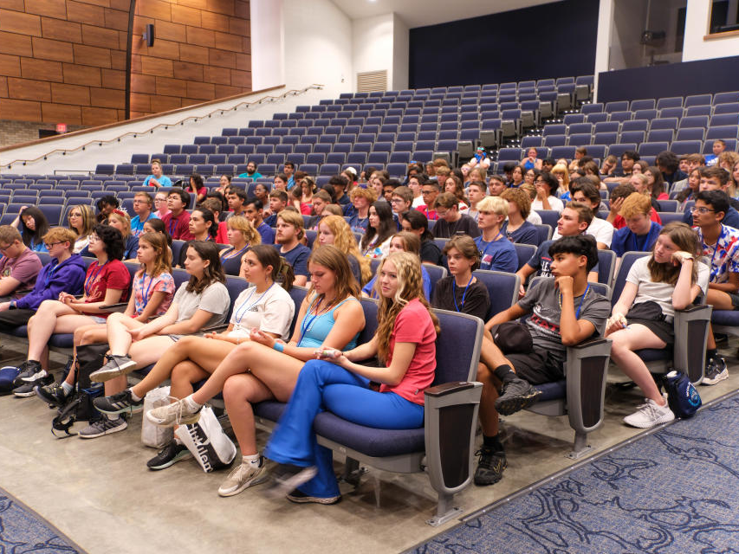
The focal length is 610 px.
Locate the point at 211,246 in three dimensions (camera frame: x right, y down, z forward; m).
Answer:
(-0.74, -0.14, 2.85)

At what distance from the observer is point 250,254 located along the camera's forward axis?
251 centimetres

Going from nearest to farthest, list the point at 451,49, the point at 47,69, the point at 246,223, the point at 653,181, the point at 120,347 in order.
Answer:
the point at 120,347, the point at 246,223, the point at 653,181, the point at 47,69, the point at 451,49

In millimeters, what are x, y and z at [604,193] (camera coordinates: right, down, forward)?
(2041, -727, 5397)

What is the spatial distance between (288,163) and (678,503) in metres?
6.96

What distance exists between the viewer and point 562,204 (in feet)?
15.0

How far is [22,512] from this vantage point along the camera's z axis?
79.0 inches

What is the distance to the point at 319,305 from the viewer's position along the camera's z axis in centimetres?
236

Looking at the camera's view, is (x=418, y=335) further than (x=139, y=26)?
No

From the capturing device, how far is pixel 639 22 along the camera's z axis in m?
11.2

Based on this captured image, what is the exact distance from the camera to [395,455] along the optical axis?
71.6 inches

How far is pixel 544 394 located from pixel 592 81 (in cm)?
979

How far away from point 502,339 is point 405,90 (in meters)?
11.6

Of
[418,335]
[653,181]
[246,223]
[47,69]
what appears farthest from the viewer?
[47,69]

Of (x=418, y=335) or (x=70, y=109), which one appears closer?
(x=418, y=335)

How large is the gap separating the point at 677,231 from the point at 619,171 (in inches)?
171

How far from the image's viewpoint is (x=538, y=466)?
227 cm

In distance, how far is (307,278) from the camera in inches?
132

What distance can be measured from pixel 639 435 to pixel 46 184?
27.2 feet

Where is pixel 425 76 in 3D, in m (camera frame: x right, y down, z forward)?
(1.33, -4.73, 14.54)

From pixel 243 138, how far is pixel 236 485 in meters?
10.1

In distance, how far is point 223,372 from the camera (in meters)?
2.13

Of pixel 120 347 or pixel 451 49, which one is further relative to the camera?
pixel 451 49
